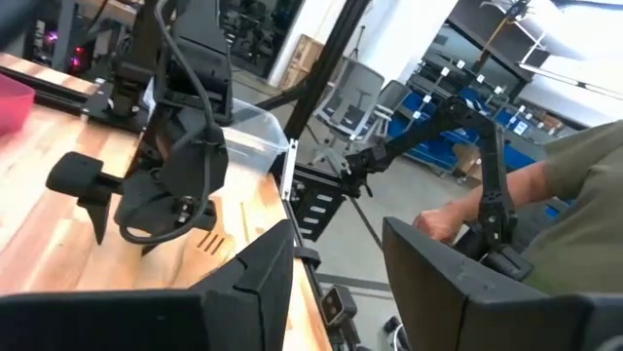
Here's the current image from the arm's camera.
[request] how about pixel (429,188), is it farther than 3 m from the camera
True or false?
[reply] True
[request] Estimate how far from the lens pixel (67,225) is. Answer in a sentence.
[reply] The depth is 0.41 m.
[request] Work out how far pixel (336,109) is from the camera's viewpoint. Tell me briefly.
[reply] About 3.35 m.
[request] Please determine how far apart pixel (371,274) and pixel (336,109) are. Tell me briefly.
[reply] Just about 1.81 m.
[request] Which is at a greater distance from the camera, pixel (299,122) or pixel (378,323)? Answer in a sentence.
[reply] Pixel (378,323) is more distant.
